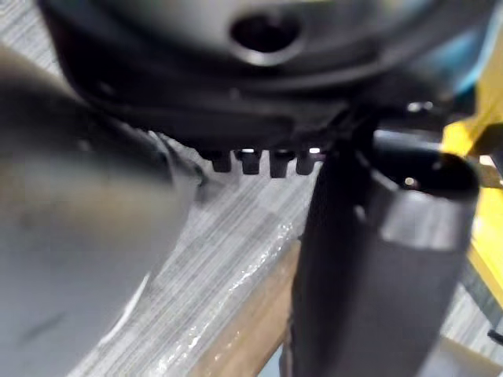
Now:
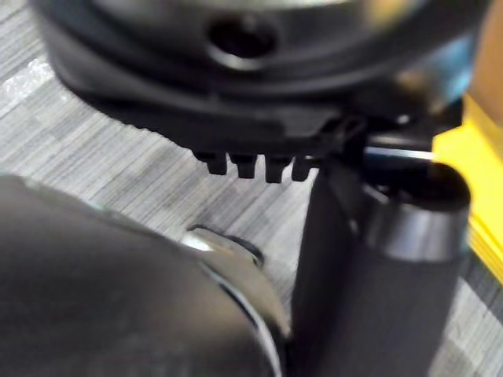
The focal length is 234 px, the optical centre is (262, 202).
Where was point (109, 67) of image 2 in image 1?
moved
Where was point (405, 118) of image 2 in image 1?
moved
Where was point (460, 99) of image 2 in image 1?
on the gripper
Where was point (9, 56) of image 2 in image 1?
out of view
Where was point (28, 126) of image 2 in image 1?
out of view
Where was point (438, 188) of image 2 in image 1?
on the gripper
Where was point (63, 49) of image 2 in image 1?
moved
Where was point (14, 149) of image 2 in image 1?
out of view
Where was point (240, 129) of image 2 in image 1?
on the gripper
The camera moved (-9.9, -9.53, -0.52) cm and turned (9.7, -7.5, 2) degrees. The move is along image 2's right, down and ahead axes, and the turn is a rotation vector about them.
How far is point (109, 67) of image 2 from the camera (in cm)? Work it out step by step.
In image 1: it moved, so can't triangulate
Estimated depth ~ 4.5 cm
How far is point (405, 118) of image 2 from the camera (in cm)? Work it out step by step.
In image 1: it moved, so can't triangulate
Estimated depth ~ 5.0 cm
